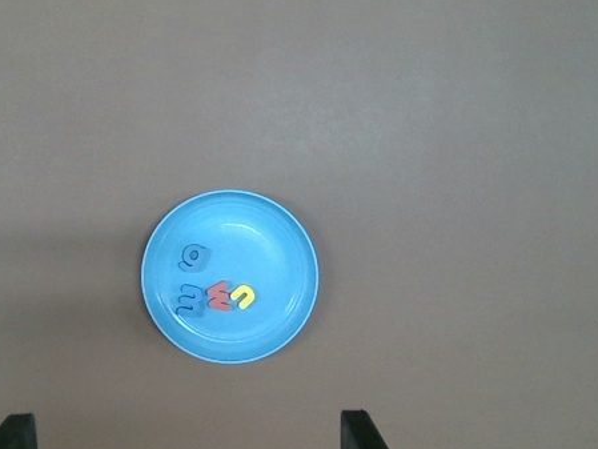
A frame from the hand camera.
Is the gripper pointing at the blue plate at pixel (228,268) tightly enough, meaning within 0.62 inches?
No
